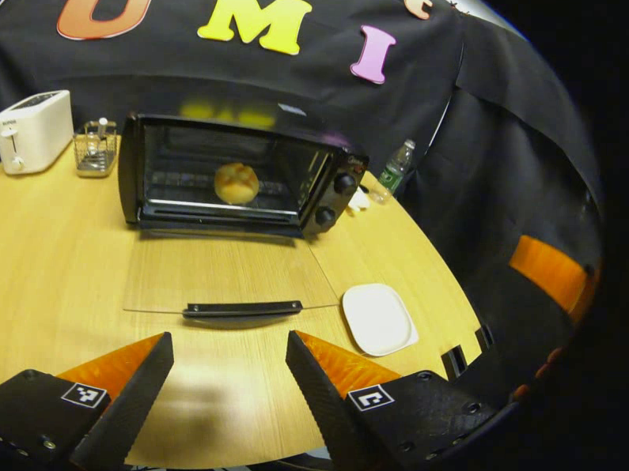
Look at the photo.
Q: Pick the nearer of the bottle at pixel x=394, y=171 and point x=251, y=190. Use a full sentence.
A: For the bottle at pixel x=394, y=171 versus point x=251, y=190, closer to the camera is point x=251, y=190.
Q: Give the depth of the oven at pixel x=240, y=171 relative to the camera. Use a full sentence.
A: The depth of the oven at pixel x=240, y=171 is 34.0 cm.
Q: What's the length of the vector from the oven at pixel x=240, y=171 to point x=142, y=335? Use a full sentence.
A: The straight-line distance between the oven at pixel x=240, y=171 and point x=142, y=335 is 28.0 cm.
